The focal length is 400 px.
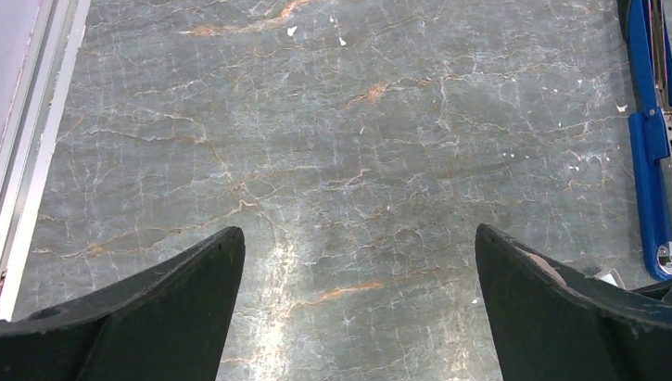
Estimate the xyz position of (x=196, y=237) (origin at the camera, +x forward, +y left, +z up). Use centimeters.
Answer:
(34.1, 11.5, -3.9)

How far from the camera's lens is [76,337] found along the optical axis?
65 millimetres

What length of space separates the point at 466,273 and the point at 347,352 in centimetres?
11.9

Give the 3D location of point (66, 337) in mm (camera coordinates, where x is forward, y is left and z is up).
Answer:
(63, 41, -22)

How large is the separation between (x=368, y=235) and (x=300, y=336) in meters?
0.10

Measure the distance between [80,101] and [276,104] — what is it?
0.17m

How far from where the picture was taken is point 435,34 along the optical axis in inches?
14.37

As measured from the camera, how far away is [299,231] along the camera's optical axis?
0.34 meters

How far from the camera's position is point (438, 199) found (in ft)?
1.12

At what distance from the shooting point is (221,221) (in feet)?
1.12

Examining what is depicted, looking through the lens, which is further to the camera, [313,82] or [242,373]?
[313,82]

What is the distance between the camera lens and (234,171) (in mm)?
348

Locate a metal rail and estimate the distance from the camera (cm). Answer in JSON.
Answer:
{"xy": [19, 167], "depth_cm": 35.2}

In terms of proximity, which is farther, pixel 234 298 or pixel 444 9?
pixel 444 9

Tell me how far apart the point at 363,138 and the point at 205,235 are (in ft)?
0.52

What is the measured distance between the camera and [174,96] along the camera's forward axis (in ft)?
1.18

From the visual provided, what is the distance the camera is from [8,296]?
13.23 inches

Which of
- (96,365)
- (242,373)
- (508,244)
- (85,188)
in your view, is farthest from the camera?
(85,188)
